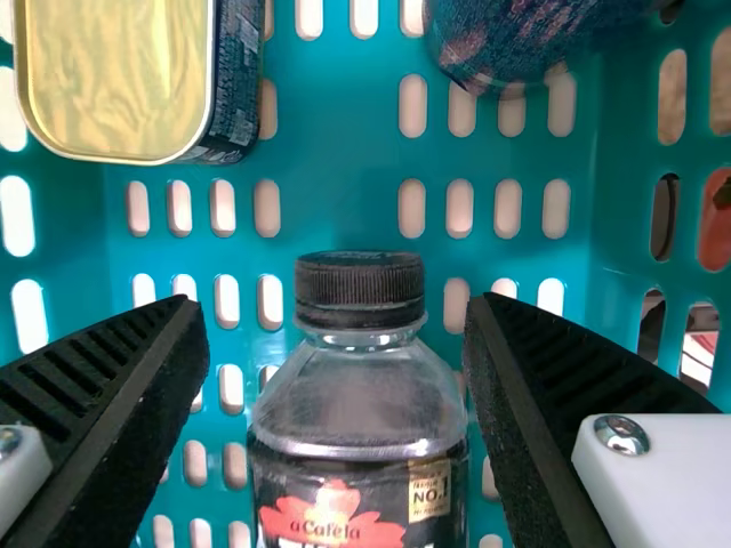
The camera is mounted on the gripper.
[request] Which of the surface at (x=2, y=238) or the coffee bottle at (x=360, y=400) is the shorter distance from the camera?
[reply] The coffee bottle at (x=360, y=400).
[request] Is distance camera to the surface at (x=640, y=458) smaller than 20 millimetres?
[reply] No.
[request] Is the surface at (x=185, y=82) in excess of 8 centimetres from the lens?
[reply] Yes.
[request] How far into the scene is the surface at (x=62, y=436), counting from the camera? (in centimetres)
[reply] 7.2 centimetres.
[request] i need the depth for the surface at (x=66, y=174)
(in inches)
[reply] 6.3 inches.
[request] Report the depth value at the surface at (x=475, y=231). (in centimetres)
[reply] 17.0 centimetres.
